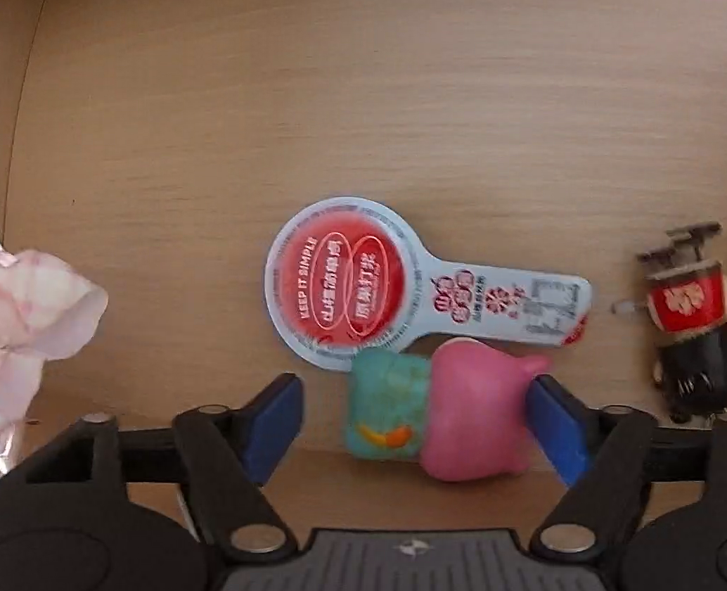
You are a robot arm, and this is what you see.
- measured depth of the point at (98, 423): 8.5 cm
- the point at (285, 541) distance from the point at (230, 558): 0.7 cm
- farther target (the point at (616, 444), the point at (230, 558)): The point at (616, 444)
